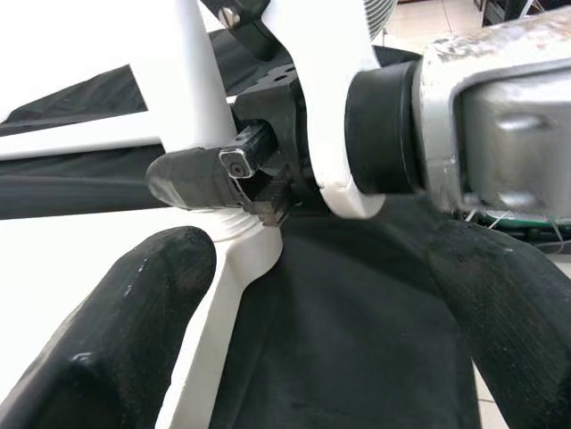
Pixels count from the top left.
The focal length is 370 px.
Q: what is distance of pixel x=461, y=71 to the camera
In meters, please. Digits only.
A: 0.082
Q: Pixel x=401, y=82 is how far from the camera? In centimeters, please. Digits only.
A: 9.0
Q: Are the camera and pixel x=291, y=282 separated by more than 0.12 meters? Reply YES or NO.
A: YES
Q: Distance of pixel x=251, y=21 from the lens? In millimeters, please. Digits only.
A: 102
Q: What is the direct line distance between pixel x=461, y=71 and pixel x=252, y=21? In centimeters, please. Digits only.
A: 5.8
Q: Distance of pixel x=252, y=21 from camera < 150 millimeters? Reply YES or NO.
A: YES
